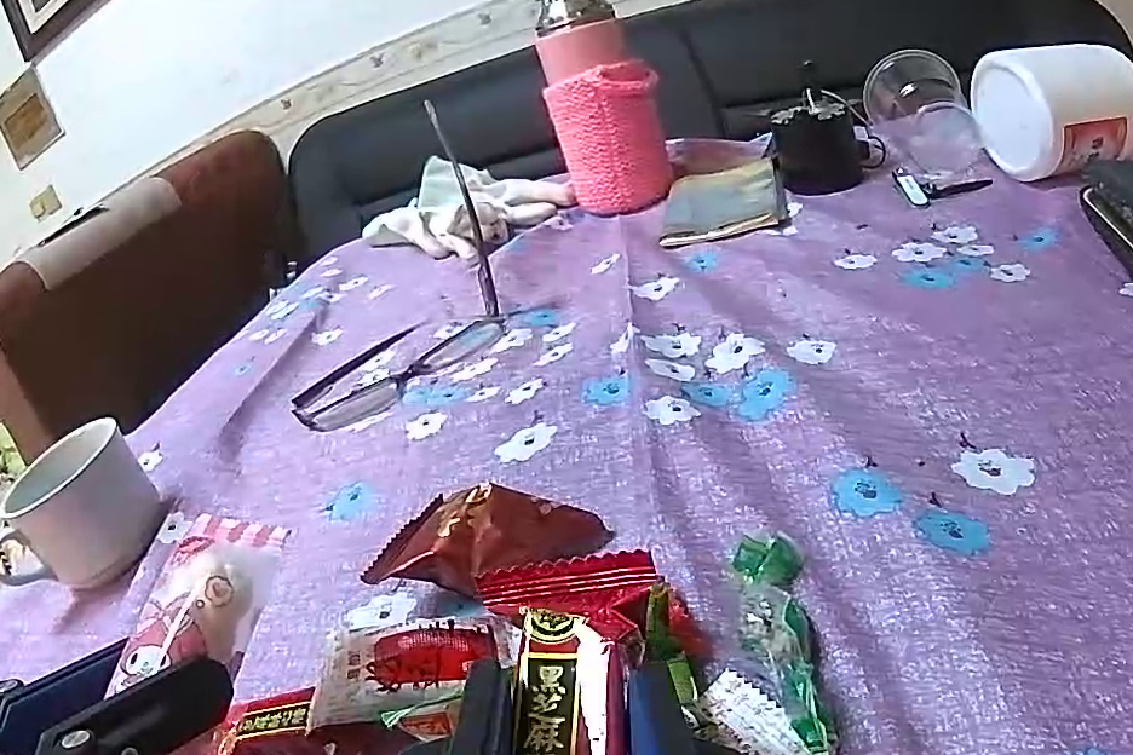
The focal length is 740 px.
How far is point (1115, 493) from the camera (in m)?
0.188
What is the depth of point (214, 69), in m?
1.635
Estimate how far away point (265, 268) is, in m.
1.627
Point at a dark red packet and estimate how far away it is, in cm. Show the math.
Pixel: (479, 530)
Endpoints: (367, 582), (566, 504)
Span in the image = √((566 − 367)² + (582 − 504)²) = 214 px
True span ≈ 7.3 cm
Depth = focal length × true span / span in the image = 740 × 7.3 / 214 = 25.2 cm
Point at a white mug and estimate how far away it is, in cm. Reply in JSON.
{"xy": [82, 508], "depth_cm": 32.5}
